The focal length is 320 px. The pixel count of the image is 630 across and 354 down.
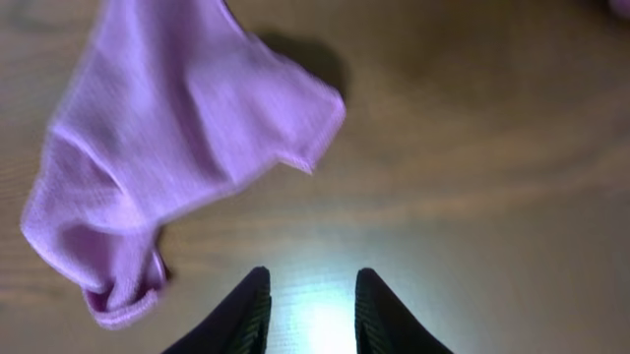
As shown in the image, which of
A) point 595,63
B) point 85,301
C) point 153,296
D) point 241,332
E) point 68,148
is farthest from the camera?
point 85,301

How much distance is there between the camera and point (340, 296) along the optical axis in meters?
0.220

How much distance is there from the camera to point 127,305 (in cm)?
25.9

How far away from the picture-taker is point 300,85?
0.663ft

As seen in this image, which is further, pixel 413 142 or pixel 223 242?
pixel 223 242

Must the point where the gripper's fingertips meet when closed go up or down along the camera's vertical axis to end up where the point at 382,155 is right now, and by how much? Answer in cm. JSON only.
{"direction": "up", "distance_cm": 4.8}

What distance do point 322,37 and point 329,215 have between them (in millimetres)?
119

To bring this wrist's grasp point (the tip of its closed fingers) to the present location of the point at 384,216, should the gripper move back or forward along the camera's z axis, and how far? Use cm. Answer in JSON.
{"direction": "forward", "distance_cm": 11.4}

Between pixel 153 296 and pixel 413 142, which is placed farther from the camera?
pixel 153 296

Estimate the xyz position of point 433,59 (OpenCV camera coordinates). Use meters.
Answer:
(0.074, -0.071, 0.194)

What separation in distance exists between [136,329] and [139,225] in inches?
4.07

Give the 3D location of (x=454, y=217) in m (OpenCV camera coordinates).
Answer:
(0.088, 0.026, 0.198)

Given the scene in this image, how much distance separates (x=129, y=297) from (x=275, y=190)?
15.6 centimetres

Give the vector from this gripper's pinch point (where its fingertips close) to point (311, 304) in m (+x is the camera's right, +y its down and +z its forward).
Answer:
(0.000, 0.057, 0.131)

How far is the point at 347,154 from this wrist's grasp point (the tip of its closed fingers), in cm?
12.8

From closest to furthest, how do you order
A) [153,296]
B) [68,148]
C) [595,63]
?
[595,63] < [68,148] < [153,296]

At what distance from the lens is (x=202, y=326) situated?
66mm

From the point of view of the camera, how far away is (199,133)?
0.216 meters

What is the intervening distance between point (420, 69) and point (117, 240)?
0.825 feet

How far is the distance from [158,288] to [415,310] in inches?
7.80

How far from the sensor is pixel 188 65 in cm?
22.3

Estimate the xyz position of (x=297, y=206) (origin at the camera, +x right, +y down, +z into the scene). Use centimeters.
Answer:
(-1.0, 2.1, 22.3)

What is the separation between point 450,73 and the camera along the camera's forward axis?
0.192 m

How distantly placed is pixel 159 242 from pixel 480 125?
0.808 ft

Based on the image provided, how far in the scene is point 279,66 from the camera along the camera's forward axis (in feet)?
0.669

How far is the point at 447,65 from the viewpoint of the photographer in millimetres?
192
